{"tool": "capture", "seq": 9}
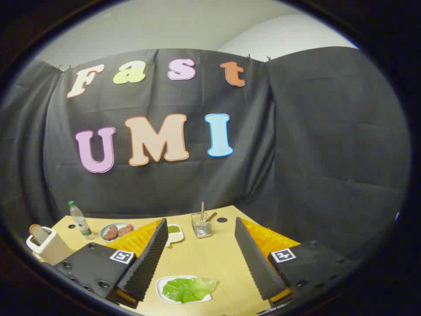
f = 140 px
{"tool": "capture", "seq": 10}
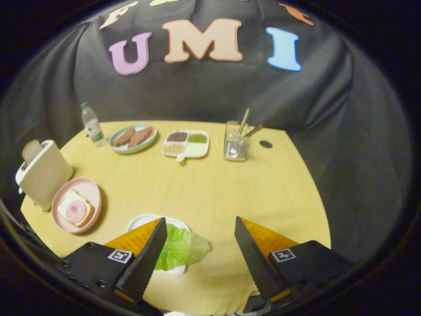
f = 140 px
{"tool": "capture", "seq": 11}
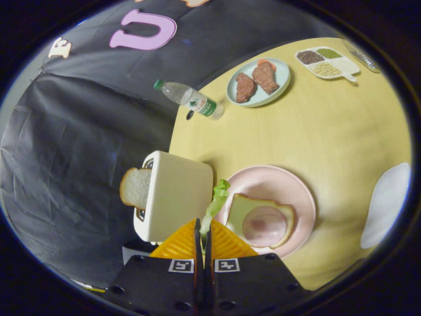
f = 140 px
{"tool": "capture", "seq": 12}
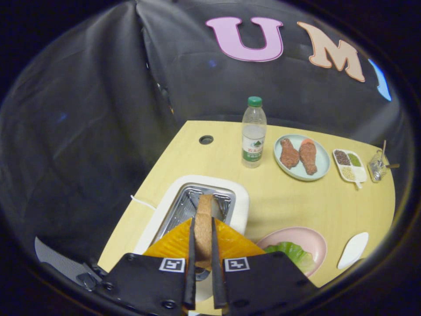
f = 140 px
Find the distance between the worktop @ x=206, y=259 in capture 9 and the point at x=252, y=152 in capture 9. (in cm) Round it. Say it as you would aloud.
eighty-four centimetres
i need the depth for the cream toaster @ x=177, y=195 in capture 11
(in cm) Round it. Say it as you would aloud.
twenty-nine centimetres
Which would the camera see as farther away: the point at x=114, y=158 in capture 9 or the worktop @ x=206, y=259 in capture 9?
the point at x=114, y=158 in capture 9
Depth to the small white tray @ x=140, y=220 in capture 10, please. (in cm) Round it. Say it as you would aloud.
twenty-seven centimetres
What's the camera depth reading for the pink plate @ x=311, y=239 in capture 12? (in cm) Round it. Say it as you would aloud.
twenty-two centimetres
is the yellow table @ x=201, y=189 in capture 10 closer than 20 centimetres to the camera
no
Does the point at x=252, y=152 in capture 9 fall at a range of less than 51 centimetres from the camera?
no
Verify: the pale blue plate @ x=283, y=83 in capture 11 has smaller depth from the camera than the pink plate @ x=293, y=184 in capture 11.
no
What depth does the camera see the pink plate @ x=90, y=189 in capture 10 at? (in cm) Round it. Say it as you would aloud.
thirty-one centimetres
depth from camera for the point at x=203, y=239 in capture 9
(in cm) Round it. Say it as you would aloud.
fifty-five centimetres
